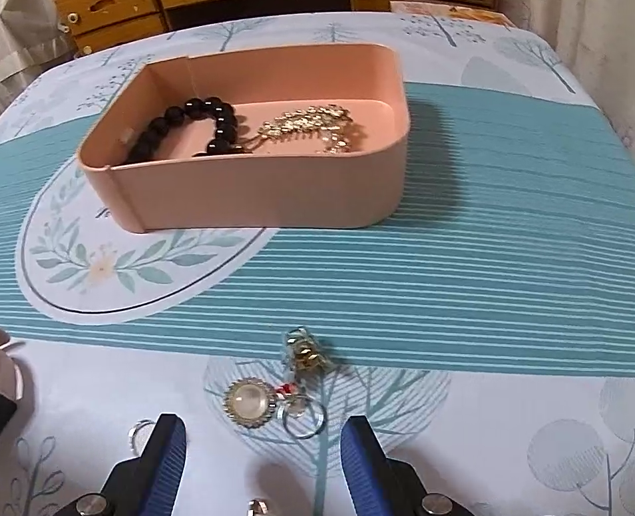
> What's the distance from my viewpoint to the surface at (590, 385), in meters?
About 0.165 m.
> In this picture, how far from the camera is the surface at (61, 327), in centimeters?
I'd estimate 20.6 cm.
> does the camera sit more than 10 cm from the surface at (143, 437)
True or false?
True.
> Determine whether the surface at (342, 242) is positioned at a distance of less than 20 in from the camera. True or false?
True.
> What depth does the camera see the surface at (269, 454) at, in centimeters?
It's 15.9 cm away.
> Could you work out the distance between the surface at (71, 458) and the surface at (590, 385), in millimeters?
roughly 263 mm
